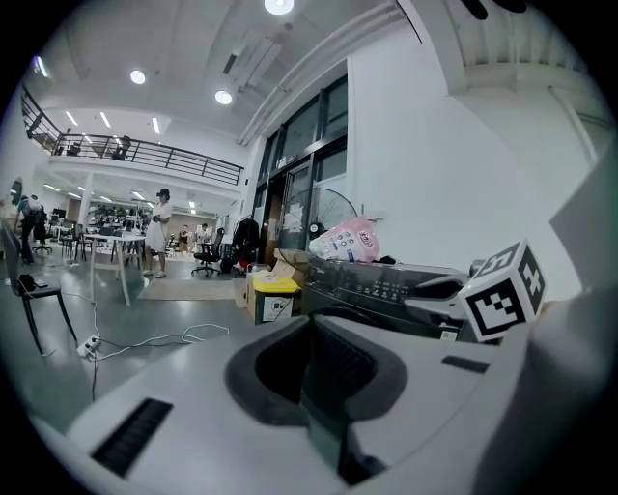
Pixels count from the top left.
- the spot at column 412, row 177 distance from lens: 1.0 m
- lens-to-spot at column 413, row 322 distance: 0.3 m
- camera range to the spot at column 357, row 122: 1.4 m
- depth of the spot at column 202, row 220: 5.1 m
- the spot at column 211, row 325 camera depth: 1.2 m
